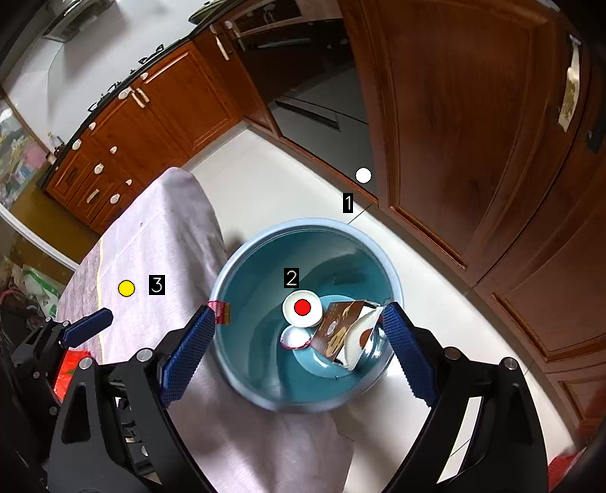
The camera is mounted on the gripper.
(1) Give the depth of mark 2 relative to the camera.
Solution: 42.3 centimeters.
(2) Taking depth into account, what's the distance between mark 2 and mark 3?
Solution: 31.2 centimeters.
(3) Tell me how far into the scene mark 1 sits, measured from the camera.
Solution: 64.0 centimeters.
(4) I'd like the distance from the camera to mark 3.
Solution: 28.4 centimeters.
